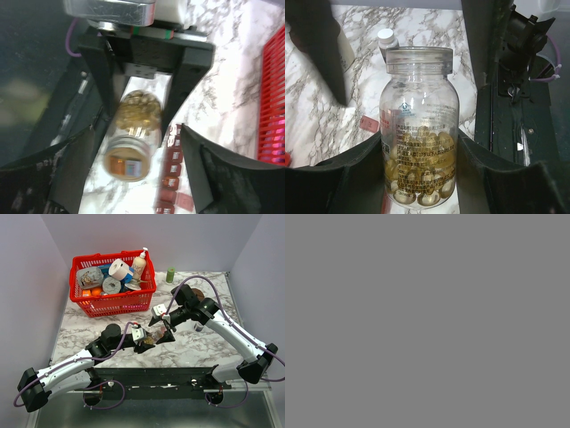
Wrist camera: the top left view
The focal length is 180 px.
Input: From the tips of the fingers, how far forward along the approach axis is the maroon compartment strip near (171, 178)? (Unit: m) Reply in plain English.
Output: The gripper's remaining advance to be level with the maroon compartment strip near (171, 178) is 0.044 m.
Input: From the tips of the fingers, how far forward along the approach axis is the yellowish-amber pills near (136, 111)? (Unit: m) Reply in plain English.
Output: The gripper's remaining advance to be level with the yellowish-amber pills near (136, 111) is 0.024 m.
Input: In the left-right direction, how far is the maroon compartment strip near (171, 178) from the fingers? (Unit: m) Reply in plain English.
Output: In the left-right direction, the maroon compartment strip near (171, 178) is displaced from the claw by 0.066 m right.
